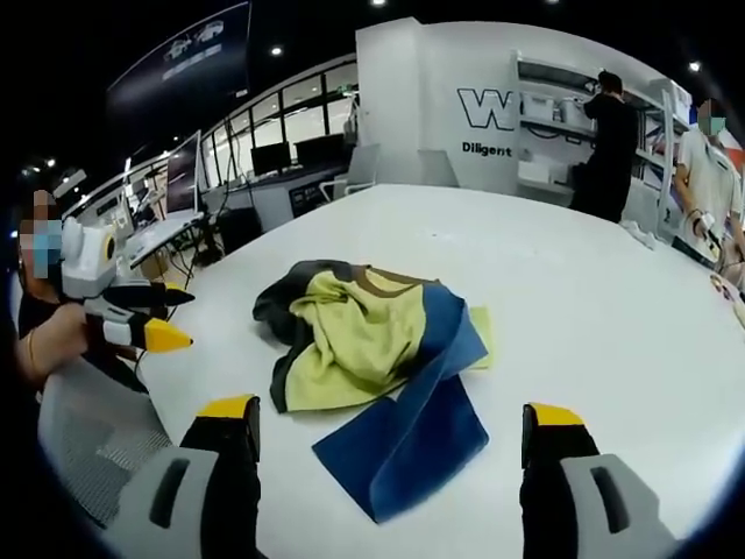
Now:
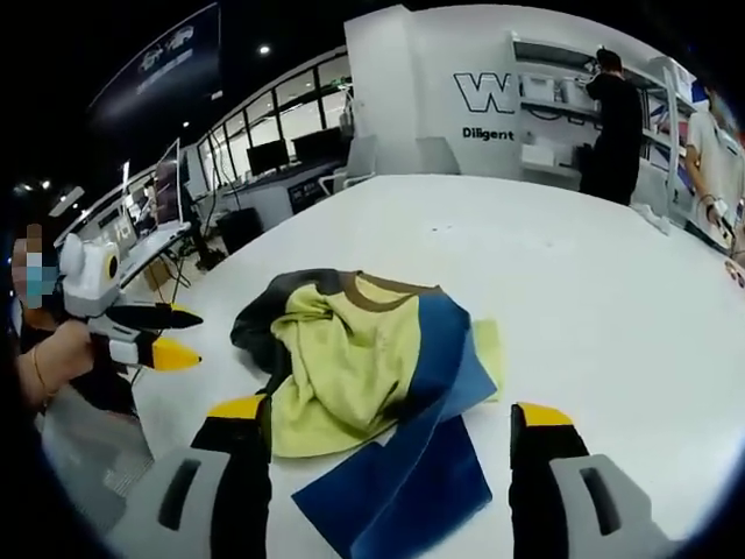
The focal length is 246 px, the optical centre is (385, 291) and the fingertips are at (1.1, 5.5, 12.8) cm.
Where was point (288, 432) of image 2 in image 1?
[311, 388]
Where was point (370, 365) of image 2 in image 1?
[385, 335]
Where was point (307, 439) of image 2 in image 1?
[329, 394]
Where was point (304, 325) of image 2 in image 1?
[322, 305]
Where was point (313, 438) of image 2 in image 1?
[334, 393]
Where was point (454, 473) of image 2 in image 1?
[455, 420]
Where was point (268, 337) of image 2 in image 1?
[288, 314]
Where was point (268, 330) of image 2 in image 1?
[287, 309]
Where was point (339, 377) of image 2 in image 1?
[357, 343]
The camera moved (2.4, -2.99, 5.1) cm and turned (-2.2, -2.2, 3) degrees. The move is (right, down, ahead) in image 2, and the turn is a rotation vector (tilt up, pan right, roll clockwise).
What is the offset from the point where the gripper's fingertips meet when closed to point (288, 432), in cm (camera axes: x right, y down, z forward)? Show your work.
Same point in image 1: (311, 388)
Lens distortion: too large to triangulate
Depth by eye ~ 16.8 cm
Right of the camera ~ -8.1 cm
Down from the camera ~ 11.7 cm
From the fingertips = (right, down, depth) - fingertips = (-8.1, 11.7, 16.8) - (1.1, 5.5, 12.8) = (-9.2, 6.2, 4.0) cm
Between the fingers? no
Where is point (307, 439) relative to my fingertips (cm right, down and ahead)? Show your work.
Same point in image 1: (329, 394)
Lens distortion: too large to triangulate
Depth by eye ~ 17.2 cm
Right of the camera ~ -6.5 cm
Down from the camera ~ 12.4 cm
From the fingertips = (right, down, depth) - fingertips = (-6.5, 12.4, 17.2) - (1.1, 5.5, 12.8) = (-7.6, 6.9, 4.4) cm
Between the fingers? no
